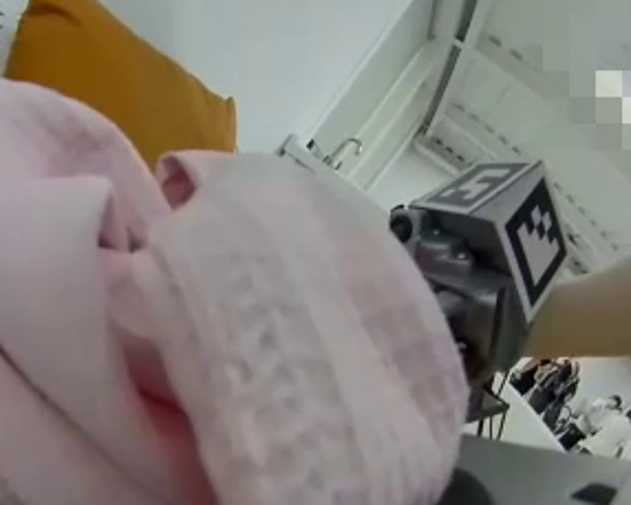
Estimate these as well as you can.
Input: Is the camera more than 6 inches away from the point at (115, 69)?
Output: yes
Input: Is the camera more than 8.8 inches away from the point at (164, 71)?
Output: yes
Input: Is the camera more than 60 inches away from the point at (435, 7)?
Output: yes
